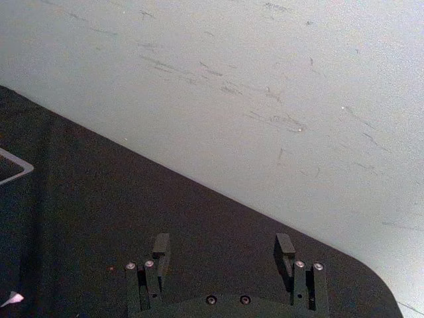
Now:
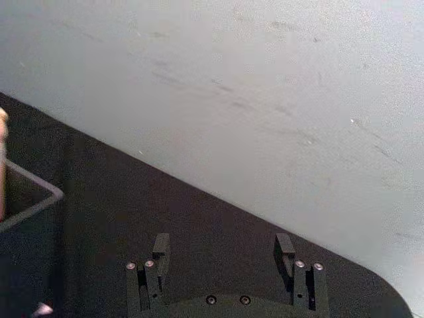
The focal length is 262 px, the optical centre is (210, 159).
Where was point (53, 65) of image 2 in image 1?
[31, 44]
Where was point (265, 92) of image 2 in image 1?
[256, 77]
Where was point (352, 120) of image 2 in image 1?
[342, 108]
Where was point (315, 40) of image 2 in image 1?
[307, 23]
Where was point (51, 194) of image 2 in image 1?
[21, 169]
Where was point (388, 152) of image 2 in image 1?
[377, 140]
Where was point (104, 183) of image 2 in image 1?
[85, 169]
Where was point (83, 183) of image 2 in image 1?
[63, 169]
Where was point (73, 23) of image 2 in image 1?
out of view
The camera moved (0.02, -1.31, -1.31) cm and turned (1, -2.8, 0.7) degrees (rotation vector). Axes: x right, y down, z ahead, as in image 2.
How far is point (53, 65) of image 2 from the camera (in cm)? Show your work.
Same point in image 1: (31, 44)
Lens distortion: small
Without the rotation = (31, 44) rotated by (-1, 2.8, -0.7) degrees = (49, 55)
Disparity in y = 55 − 65 = -10 px
Pixels from centre = 55 − 159 = -104 px
Depth = (focal length × move down − pixels from centre × move ahead) / disparity = (262 × (-1.31) − (-104) × (-1.31)) / (-10) = (-343.22 − 136.24) / (-10) = -479.46 / (-10) = 47.9 cm
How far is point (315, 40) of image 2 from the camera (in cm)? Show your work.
Same point in image 1: (307, 23)
Lens distortion: small
Without the rotation = (307, 23) rotated by (-1, 2.8, -0.7) degrees = (319, 25)
Disparity in y = 25 − 40 = -15 px
Pixels from centre = 25 − 159 = -134 px
Depth = (focal length × move down − pixels from centre × move ahead) / disparity = (262 × (-1.31) − (-134) × (-1.31)) / (-15) = (-343.22 − 175.54) / (-15) = -518.76 / (-15) = 34.6 cm
